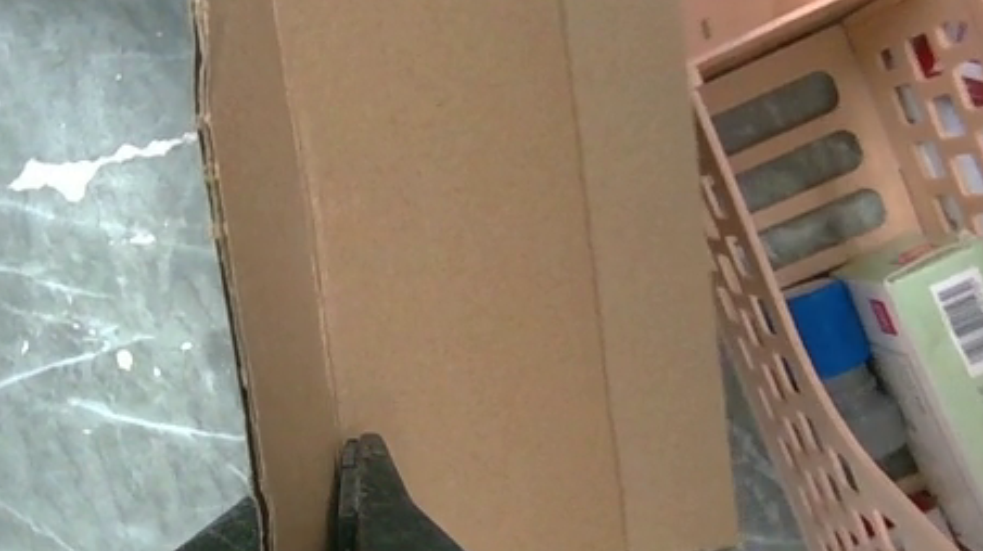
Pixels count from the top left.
Q: Which way should the camera pan to push the green-and-white barcoded carton near (x=960, y=365) further from the centre of the view, left or right?
(A) left (B) right
A: A
Q: To get the green-and-white barcoded carton near (x=960, y=365) out of the picture by the shortest sideways route, do I slide it right or left?
(A) right (B) left
A: A
